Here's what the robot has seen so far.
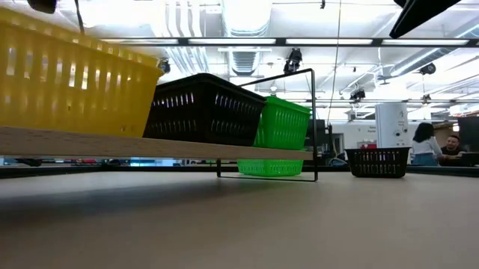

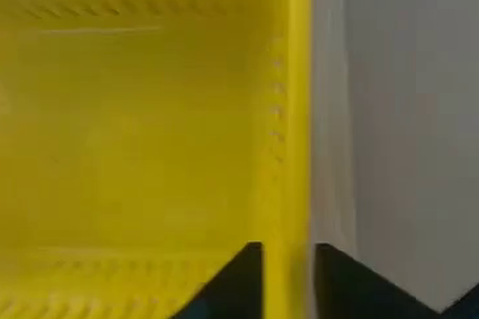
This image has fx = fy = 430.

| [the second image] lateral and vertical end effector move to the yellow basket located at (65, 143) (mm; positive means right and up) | -94, 9 |
